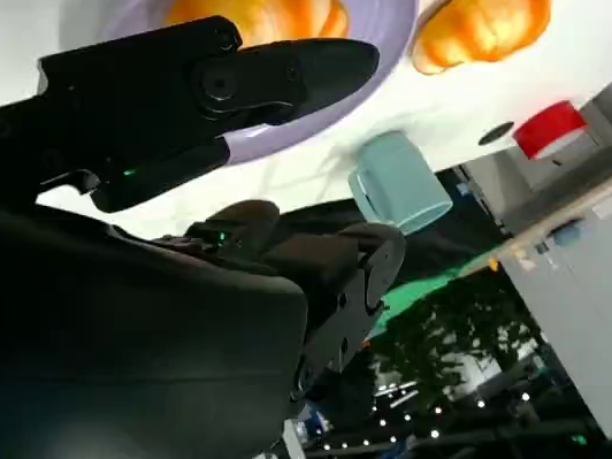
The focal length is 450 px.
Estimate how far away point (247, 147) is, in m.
0.337
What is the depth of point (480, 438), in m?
3.900
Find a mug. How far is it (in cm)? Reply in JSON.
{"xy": [399, 193], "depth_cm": 46.8}
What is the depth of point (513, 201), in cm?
205.8
